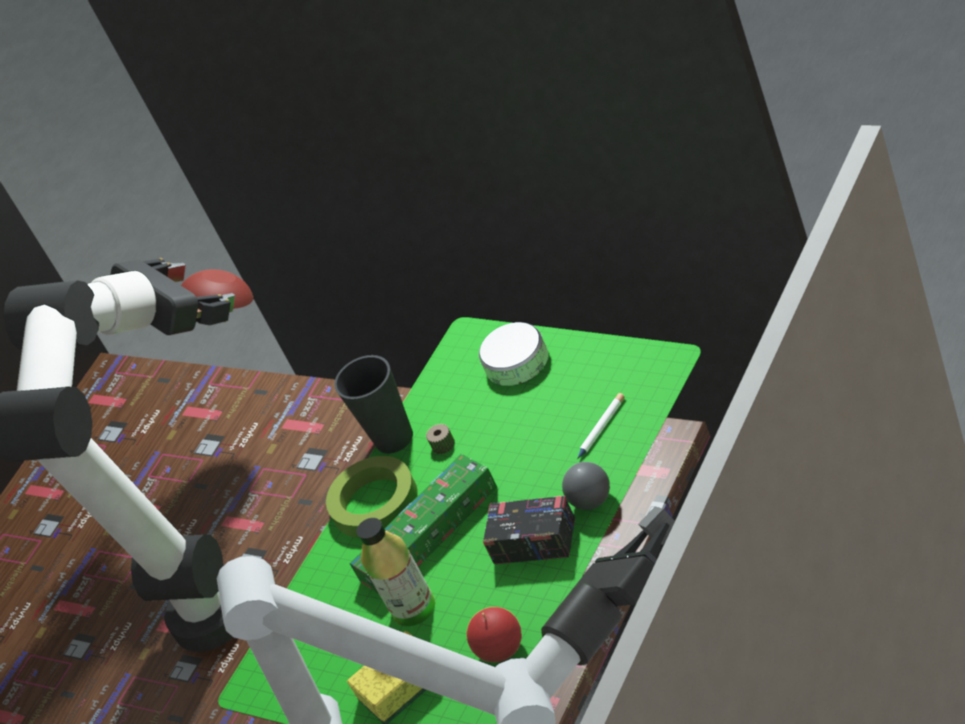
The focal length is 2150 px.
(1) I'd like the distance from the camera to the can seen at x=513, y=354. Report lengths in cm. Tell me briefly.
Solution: 270 cm from the camera.
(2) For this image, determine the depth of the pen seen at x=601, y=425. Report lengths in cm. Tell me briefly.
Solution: Close to 260 cm.
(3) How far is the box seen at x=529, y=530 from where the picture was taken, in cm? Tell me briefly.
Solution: About 247 cm.
